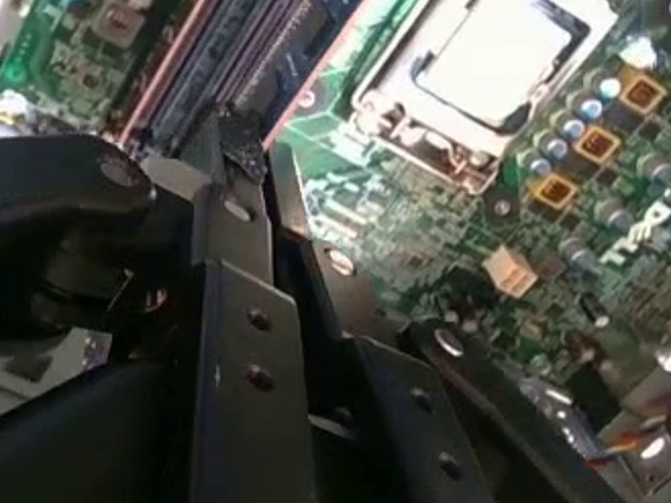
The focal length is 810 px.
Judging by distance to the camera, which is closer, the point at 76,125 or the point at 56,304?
the point at 56,304

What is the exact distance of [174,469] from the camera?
7.2cm

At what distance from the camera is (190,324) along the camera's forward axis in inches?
3.59

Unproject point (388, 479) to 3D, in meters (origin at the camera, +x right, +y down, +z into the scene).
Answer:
(0.005, 0.023, 0.085)

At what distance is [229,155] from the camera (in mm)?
141

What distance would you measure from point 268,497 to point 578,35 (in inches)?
7.74

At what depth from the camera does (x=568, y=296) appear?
29.2 cm

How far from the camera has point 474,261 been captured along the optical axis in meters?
0.276

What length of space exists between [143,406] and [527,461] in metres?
0.049

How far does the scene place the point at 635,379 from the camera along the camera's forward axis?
28.6cm

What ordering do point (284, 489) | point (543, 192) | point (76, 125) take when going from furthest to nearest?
point (543, 192)
point (76, 125)
point (284, 489)

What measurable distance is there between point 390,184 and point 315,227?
2.7 centimetres

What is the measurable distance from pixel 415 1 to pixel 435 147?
0.150ft

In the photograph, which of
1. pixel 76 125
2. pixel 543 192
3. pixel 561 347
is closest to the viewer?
pixel 76 125

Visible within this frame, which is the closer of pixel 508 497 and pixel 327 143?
pixel 508 497

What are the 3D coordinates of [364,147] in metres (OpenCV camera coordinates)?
(0.008, -0.031, 0.247)

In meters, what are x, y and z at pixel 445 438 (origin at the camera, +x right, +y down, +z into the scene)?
(0.012, 0.020, 0.092)

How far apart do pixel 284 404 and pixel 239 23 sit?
0.492 feet

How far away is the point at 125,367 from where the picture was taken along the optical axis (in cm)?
8.6

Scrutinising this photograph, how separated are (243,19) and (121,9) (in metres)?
0.032

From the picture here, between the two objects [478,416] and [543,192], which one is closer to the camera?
[478,416]

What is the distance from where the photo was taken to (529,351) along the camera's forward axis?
0.302 metres

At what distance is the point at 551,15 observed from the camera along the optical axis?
0.751 feet
